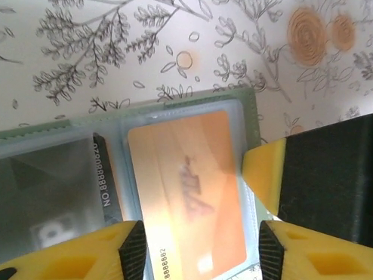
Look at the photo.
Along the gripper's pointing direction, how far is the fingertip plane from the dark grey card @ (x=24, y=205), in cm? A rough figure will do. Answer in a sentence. The approach depth from the fingertips to the dark grey card @ (x=24, y=205) is about 2 centimetres.
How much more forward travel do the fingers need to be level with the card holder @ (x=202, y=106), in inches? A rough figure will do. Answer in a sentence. Along where the gripper points, the separation between its tips and the card holder @ (x=202, y=106) is 3 inches.
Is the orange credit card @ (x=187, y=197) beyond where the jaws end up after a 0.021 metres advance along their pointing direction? Yes
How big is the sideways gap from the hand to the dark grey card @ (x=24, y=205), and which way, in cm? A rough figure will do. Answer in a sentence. The horizontal offset in the image from the tool tip to the dark grey card @ (x=24, y=205) is 7 centimetres left.
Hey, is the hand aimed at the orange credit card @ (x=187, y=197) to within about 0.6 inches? No
